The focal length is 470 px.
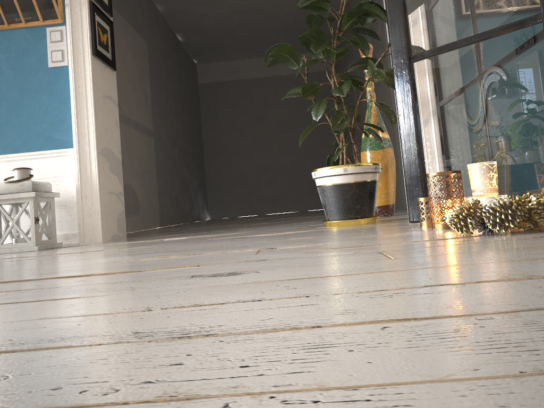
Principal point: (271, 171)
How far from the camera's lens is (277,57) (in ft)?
8.08

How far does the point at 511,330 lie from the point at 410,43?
1648 mm

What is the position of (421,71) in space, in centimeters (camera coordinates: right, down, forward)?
(59, -39, 185)

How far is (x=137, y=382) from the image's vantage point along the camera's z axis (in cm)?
35

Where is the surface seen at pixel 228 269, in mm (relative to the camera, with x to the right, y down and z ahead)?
(-93, 207, 1001)

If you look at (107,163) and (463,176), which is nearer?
(463,176)

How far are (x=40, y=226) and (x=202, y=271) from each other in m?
2.05

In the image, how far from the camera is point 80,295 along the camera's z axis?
82cm

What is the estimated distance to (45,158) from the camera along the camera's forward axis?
2.94m

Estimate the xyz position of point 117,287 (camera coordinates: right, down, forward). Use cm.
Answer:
(-29, 21, 87)

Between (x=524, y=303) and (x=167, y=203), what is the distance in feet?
19.1

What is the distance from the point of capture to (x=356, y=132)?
6920mm

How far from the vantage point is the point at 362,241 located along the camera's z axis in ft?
4.45

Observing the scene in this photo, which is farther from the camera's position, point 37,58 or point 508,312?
point 37,58

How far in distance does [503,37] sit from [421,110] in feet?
1.25

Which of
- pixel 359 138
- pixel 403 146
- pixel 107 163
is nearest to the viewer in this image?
pixel 403 146

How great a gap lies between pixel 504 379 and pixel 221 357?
216 millimetres

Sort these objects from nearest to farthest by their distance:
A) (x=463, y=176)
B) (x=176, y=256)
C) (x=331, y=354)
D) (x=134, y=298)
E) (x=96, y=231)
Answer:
(x=331, y=354) < (x=134, y=298) < (x=176, y=256) < (x=463, y=176) < (x=96, y=231)

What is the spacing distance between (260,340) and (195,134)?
8.08 m

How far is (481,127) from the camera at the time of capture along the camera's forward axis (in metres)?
1.68

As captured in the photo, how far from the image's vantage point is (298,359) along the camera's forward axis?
0.37m

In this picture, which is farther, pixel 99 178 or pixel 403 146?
pixel 99 178

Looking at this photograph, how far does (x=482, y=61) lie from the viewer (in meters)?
1.67
